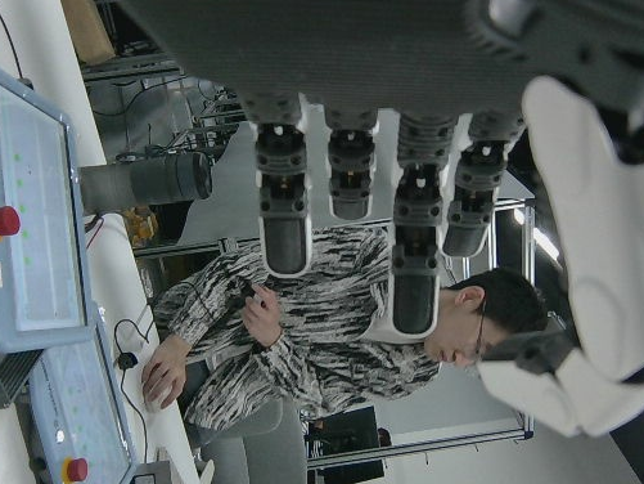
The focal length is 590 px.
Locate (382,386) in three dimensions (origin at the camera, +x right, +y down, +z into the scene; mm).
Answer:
(148, 355, 1444)

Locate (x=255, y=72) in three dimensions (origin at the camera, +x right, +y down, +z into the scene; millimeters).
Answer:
(-10, -26, 92)

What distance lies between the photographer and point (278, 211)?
20.5 cm

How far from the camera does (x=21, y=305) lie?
25.01 inches

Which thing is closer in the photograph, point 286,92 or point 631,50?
point 631,50

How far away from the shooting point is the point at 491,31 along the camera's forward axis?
0.075 metres

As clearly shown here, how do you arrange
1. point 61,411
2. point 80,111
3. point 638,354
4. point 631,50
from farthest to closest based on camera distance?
point 80,111
point 61,411
point 638,354
point 631,50

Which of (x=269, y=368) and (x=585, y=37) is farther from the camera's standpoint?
(x=269, y=368)

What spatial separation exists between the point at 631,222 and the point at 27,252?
0.687 metres

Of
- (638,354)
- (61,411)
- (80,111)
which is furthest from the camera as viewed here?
(80,111)

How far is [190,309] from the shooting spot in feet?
4.466

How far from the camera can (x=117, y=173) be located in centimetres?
95.0

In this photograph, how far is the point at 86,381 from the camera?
884 millimetres

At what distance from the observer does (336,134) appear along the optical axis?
7.87 inches

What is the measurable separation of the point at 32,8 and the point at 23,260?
20.37 inches

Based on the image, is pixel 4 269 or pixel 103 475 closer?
pixel 4 269

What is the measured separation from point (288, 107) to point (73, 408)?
2.617 ft

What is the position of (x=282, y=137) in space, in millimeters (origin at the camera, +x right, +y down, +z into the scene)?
(-12, -32, 181)

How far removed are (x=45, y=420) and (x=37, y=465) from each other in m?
0.073

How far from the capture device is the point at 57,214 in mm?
744

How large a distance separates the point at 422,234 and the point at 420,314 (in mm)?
32

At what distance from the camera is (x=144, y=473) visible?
1014 mm

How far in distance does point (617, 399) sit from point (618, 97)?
0.176 feet
